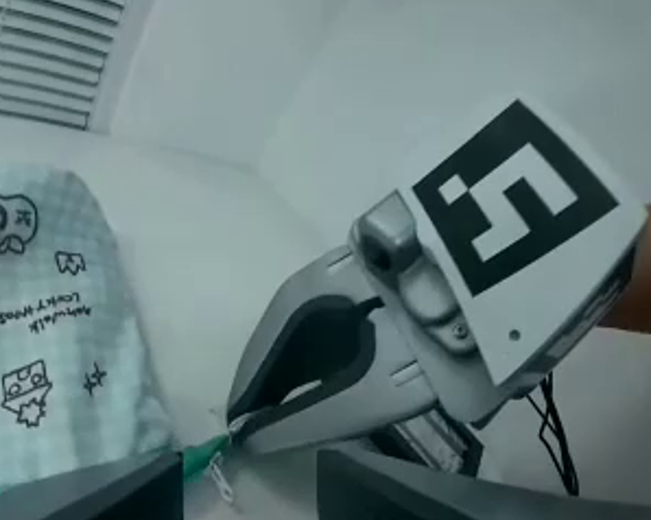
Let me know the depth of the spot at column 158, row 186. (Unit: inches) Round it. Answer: about 15 in
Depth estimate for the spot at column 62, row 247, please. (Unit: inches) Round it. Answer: about 6 in
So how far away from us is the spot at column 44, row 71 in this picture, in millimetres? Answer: about 328 mm
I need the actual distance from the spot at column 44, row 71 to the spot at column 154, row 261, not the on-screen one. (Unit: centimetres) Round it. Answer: about 37 cm
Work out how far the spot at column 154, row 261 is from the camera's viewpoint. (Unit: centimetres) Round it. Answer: about 26 cm
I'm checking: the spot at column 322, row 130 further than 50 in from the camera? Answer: no
